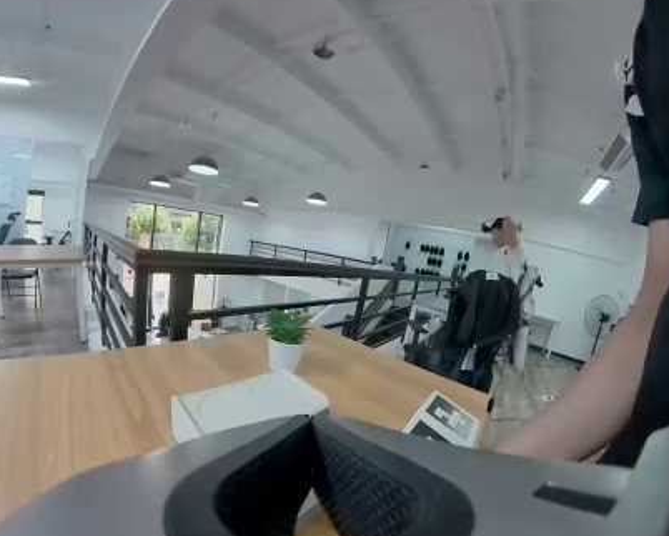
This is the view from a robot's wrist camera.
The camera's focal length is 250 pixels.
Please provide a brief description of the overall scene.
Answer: The photograph shows a bright, white-walled interior with an upper level bordered by a dark railing. In the foreground, a small green plant in a white pot, a white box and a card with a black-and-white pattern rest on a table. A person stands in the background near a dark jacket, while another person's arm is visible at the right edge.
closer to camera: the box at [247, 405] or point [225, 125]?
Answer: box at [247, 405]
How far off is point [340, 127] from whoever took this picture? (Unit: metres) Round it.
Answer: 4.5
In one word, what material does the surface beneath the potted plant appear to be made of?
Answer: Wood
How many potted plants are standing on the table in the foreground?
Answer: One potted plant
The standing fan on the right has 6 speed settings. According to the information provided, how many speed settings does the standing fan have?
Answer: 6 speed settings
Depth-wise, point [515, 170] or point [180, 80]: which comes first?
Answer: point [180, 80]
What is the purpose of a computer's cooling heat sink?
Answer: A heat sink draws heat away from components such as the processor and disperses it into the surrounding air.
